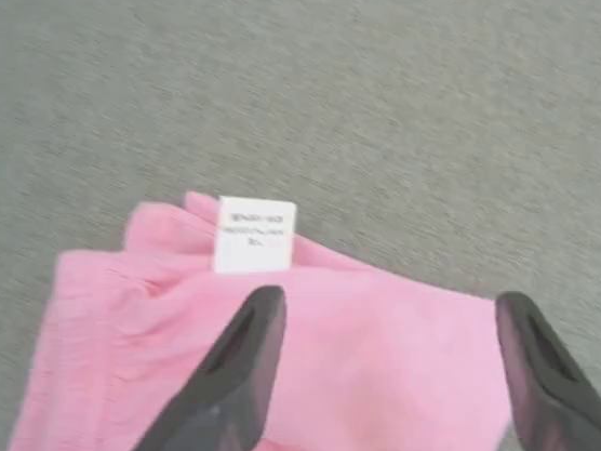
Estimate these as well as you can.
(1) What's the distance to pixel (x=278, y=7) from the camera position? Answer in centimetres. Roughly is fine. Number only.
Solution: 26
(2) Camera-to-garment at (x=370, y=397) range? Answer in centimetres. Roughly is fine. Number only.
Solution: 18
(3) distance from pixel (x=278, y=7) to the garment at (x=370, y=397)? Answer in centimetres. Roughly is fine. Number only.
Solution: 19
